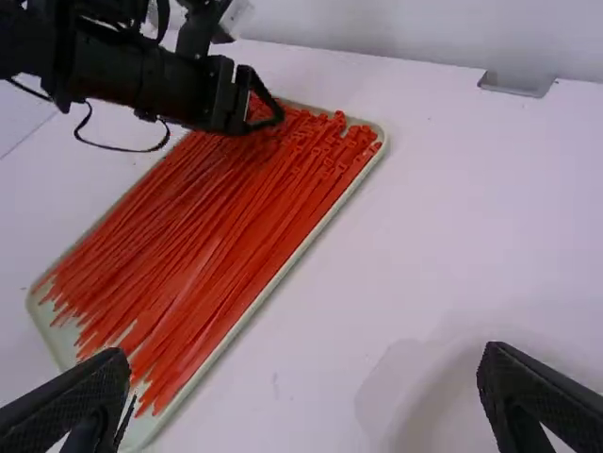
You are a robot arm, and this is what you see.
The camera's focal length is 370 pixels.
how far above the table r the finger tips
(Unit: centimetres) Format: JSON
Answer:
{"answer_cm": 17.7}
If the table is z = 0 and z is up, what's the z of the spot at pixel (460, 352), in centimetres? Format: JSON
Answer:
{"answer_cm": 4.0}
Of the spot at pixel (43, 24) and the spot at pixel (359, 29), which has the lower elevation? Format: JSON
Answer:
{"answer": "spot at pixel (359, 29)"}
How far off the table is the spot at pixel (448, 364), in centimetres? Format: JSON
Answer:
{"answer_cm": 3.9}
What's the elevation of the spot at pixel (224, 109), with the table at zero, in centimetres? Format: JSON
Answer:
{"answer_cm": 9.6}
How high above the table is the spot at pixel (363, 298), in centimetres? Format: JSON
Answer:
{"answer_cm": 0.0}
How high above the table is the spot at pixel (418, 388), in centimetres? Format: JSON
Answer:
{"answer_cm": 4.2}
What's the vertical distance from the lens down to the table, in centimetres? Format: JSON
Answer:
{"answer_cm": 26.9}
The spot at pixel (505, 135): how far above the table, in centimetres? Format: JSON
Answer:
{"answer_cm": 0.0}
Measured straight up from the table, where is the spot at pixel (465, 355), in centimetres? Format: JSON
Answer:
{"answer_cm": 3.7}
